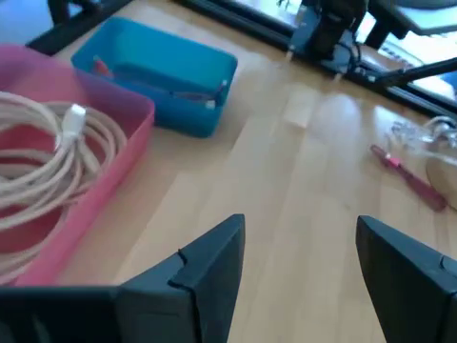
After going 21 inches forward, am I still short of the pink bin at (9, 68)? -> No
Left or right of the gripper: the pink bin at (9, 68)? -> left
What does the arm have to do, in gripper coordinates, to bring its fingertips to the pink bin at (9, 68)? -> Left 12.5 inches, then up 2.0 inches, then forward 10.9 inches
